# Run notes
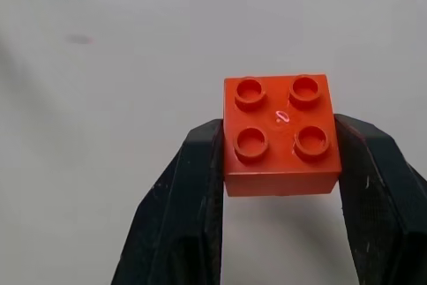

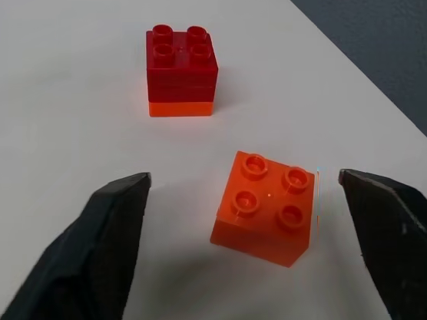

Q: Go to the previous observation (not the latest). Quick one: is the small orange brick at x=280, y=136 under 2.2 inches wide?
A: yes
